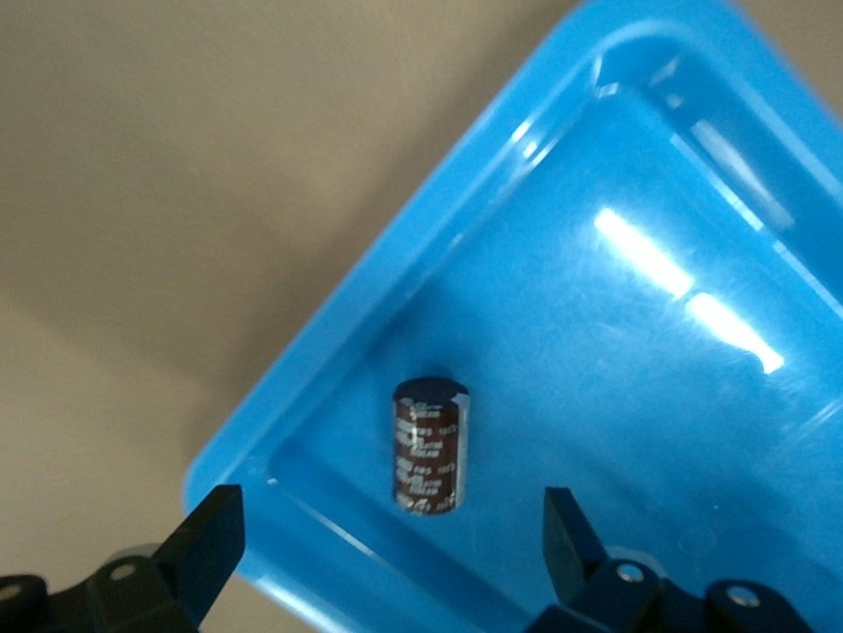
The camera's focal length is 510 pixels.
| Euclidean distance to the electrolytic capacitor from fingertips (centimeters) | 3 |
